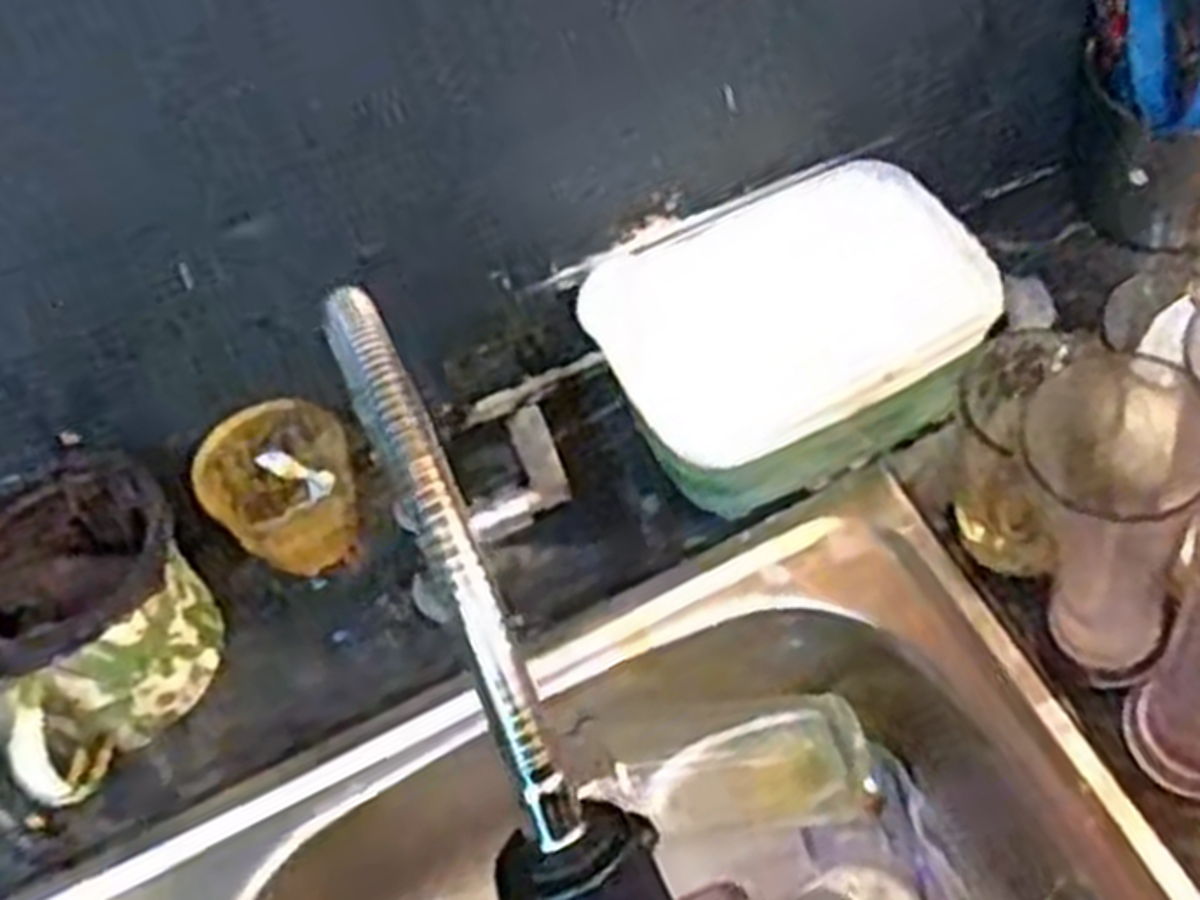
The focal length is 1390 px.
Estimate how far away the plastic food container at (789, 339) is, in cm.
74.9
